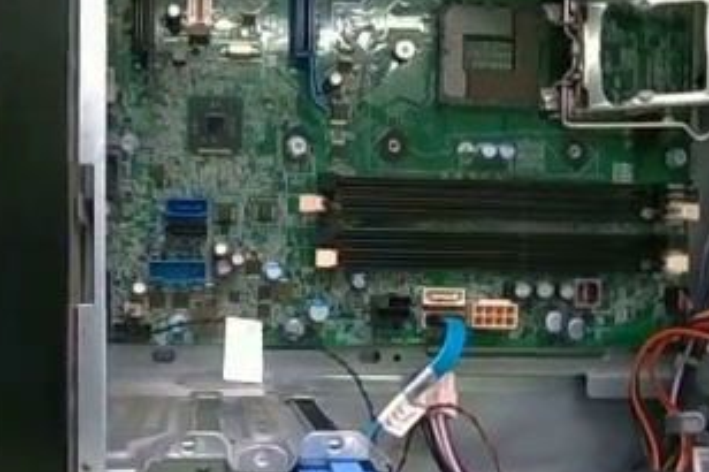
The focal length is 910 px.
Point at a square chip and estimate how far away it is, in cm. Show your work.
Position in the image: (491, 44)
Opposite edges: (489, 105), (493, 6)
Size in pixels = √((493 − 489)² + (105 − 6)²) = 99 px
True size ≈ 4.0 cm
Depth = focal length × true size ÷ size in pixels = 910 × 4.0 ÷ 99 = 36.8 cm
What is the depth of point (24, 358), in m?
0.204
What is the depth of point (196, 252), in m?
0.362
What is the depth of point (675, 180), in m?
0.377
